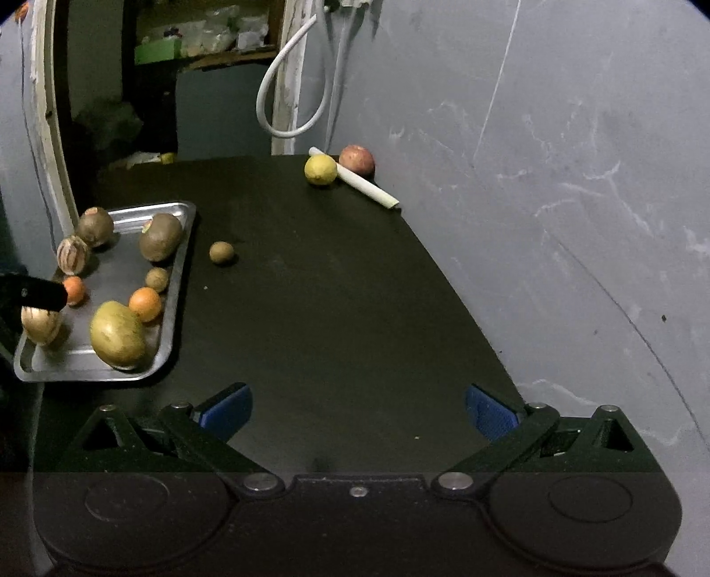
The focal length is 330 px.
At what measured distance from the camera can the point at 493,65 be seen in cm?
27.0

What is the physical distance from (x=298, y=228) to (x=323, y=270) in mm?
91

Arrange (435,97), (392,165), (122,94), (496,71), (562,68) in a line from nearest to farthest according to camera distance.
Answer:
(562,68) < (496,71) < (435,97) < (392,165) < (122,94)

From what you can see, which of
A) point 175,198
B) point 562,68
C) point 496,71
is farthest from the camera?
point 175,198

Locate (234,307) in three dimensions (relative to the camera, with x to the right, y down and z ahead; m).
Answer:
(-0.130, 0.002, 0.331)

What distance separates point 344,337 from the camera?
1.077 ft

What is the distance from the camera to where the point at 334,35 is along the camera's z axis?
0.634 m

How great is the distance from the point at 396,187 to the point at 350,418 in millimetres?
397

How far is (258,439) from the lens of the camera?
0.790 feet

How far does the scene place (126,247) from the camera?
1.205ft

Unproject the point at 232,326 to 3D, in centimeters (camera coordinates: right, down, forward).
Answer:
(-12.5, 2.1, 31.4)

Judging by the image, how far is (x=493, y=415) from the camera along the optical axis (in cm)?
10.6

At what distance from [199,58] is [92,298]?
1910mm

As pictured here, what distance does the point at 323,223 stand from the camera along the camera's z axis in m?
0.463

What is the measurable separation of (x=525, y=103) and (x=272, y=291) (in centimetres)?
33.1

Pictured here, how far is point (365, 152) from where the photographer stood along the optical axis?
22.46 inches

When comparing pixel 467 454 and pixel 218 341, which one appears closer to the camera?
pixel 467 454

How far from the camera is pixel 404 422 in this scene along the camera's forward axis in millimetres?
273

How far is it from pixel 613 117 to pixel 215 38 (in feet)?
6.974

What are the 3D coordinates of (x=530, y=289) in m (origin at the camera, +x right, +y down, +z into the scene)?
(0.168, -0.016, 0.295)

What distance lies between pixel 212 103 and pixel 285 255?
996mm

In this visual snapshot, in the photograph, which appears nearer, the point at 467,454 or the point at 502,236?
the point at 467,454

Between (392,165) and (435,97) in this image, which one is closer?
(435,97)
